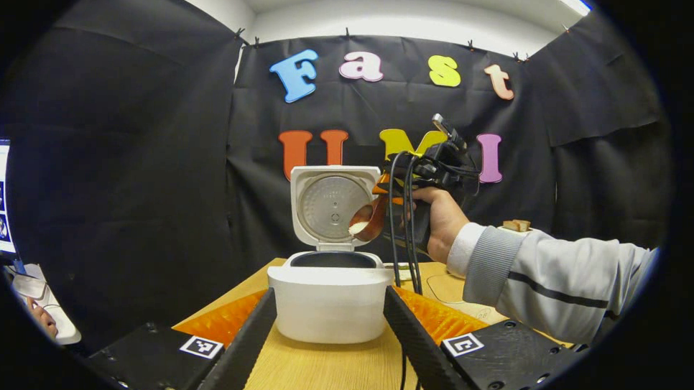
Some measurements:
Depth estimate for point (388, 113), please. (in mm) Digits only.
Answer:
1014
Distance of point (278, 177) relative to point (381, 51)? (in mm) Digits only.
Answer:
934
how far is point (388, 113) from point (265, 207) in real life
(in mm) Digits only.
Answer:
764
How much distance separates the camera from point (278, 177)? (in mm) Digits only.
Answer:
1024
